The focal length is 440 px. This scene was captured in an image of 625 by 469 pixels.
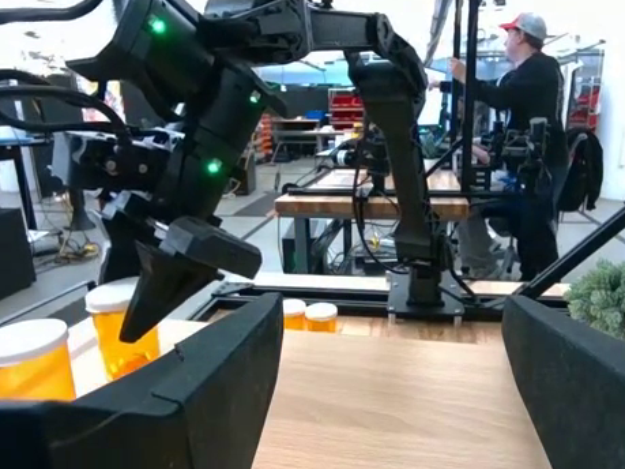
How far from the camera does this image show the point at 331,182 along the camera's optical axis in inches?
82.07

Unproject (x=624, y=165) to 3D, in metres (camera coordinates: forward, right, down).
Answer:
(4.034, 3.088, -0.686)

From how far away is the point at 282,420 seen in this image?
288 mm

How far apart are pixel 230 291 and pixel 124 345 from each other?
0.507 m

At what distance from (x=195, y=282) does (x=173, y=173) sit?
0.079m

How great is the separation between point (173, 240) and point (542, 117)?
1948 mm

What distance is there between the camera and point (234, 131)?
12.51 inches

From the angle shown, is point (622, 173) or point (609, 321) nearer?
point (609, 321)

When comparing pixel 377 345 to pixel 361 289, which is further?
pixel 361 289

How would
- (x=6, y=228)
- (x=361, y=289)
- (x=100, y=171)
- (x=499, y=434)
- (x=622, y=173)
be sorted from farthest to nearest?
(x=622, y=173), (x=6, y=228), (x=361, y=289), (x=100, y=171), (x=499, y=434)

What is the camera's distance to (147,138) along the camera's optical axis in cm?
32.3

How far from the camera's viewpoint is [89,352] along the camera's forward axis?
0.386 m

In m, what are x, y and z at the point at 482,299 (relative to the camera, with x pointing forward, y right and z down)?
(0.732, 0.294, 0.112)

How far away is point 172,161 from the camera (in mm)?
311

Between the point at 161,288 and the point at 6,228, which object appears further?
the point at 6,228

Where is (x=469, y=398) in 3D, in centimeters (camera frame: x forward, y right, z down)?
(29.3, 10.9, 11.4)

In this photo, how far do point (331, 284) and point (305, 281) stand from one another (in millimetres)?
55

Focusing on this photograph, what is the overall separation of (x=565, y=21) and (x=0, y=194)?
5.416 m

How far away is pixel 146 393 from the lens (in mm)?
63

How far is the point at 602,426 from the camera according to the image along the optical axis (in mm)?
65

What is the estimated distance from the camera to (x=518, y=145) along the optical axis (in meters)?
1.789

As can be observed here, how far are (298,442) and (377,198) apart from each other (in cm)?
156.1

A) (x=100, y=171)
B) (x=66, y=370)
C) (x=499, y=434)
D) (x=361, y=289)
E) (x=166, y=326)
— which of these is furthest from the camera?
(x=361, y=289)
